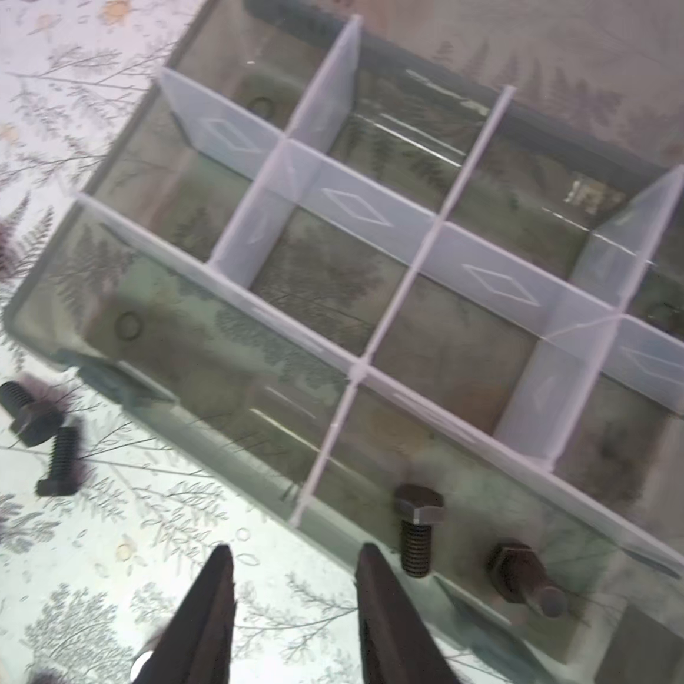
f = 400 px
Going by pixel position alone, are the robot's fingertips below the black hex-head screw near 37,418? Yes.
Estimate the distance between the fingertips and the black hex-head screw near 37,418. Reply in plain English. Straight-line range from the fingertips to the black hex-head screw near 37,418: 16.7 cm.
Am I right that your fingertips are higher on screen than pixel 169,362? No.
